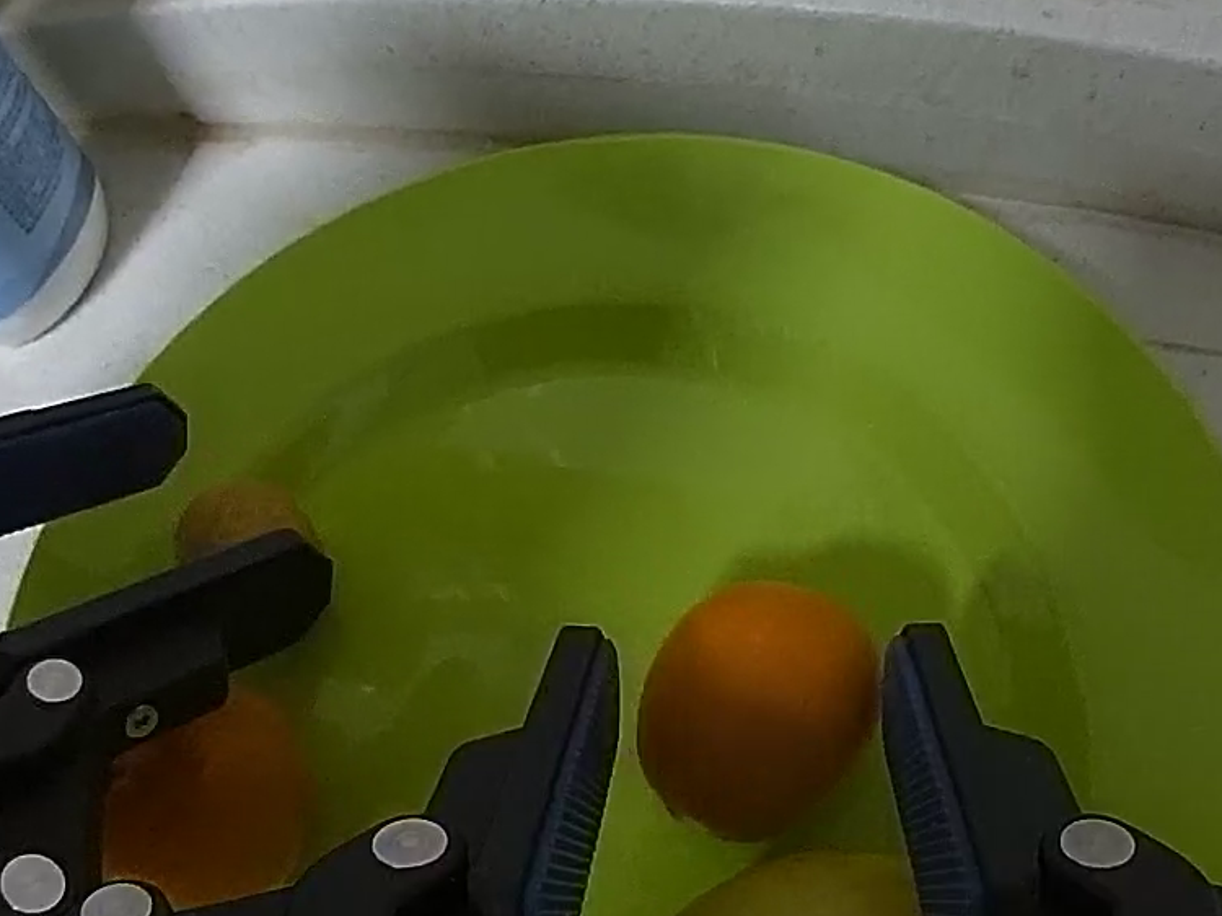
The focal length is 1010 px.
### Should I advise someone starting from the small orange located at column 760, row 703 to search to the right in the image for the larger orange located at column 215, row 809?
no

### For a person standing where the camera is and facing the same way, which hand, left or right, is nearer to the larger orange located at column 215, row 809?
left

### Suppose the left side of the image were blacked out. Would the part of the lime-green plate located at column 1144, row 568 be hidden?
no

